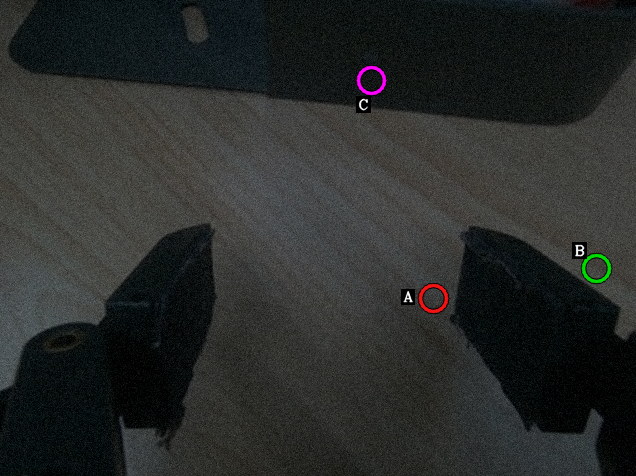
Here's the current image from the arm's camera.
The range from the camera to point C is 14.2 centimeters.
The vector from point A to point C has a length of 7.3 centimeters.
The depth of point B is 12.6 centimeters.
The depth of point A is 11.9 centimeters.
